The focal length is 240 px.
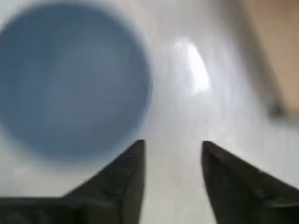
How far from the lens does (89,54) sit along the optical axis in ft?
0.94

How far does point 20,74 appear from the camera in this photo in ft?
0.85

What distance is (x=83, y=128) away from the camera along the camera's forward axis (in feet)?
0.92

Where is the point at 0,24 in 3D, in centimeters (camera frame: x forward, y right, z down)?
(30.2, -19.0, -11.1)

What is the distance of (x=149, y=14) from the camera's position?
0.941 feet

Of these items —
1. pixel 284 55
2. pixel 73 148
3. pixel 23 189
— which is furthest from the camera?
pixel 23 189

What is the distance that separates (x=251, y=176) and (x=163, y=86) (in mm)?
224

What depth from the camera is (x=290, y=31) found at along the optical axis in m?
0.23

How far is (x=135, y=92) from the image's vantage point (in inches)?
11.21

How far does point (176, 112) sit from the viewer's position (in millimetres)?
287

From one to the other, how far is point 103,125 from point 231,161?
0.22 meters

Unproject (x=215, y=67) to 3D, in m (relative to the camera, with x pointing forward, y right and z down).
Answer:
(0.282, 0.079, -0.053)

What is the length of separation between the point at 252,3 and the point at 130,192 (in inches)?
9.19

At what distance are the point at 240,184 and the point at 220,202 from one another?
0.064ft

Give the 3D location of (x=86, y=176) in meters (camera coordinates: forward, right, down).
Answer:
(0.298, -0.079, 0.081)

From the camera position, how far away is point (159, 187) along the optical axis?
11.46 inches

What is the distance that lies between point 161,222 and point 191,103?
15.1 centimetres

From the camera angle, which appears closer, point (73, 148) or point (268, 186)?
point (268, 186)

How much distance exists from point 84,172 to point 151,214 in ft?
0.32

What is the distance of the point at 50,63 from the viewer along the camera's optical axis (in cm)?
27.4

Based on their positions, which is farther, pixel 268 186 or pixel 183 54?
pixel 183 54

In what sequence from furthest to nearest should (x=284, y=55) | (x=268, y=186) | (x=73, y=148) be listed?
(x=73, y=148)
(x=284, y=55)
(x=268, y=186)

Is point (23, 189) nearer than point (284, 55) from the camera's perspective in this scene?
No
